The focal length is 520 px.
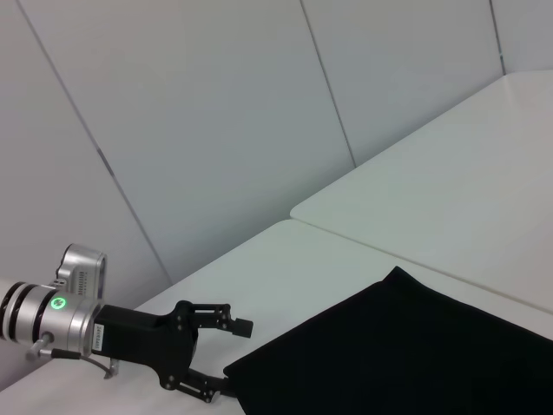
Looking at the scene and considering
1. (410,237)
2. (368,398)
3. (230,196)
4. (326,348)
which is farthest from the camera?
(230,196)

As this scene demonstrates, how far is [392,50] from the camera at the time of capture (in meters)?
0.951

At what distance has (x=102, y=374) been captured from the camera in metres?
0.662

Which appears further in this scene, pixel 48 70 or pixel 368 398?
pixel 48 70

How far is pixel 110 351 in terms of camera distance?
0.508 m

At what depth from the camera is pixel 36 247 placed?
772 mm

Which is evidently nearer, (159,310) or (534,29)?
(159,310)

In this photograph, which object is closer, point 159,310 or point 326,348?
point 326,348

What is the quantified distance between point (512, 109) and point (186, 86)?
55.0 centimetres

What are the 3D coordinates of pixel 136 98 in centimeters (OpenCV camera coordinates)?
(-20.7, -16.2, 78.9)

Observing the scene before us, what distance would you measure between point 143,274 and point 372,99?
1.663 ft

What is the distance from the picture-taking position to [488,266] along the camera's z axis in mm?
562

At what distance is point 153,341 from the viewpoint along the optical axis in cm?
50.2

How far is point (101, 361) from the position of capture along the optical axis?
0.683 meters

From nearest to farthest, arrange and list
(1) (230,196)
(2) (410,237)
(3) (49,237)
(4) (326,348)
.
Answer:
(4) (326,348)
(2) (410,237)
(3) (49,237)
(1) (230,196)

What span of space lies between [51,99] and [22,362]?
1.251ft

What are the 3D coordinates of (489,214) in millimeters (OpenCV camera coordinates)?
(261, 9, 647)

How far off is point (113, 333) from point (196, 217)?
0.383 meters

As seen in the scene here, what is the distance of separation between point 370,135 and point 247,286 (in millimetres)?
414

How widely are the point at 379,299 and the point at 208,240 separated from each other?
391mm

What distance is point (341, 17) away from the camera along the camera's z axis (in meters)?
0.893

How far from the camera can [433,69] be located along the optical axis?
0.999 m

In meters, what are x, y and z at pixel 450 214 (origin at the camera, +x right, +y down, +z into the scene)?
(0.225, 0.010, 0.681)
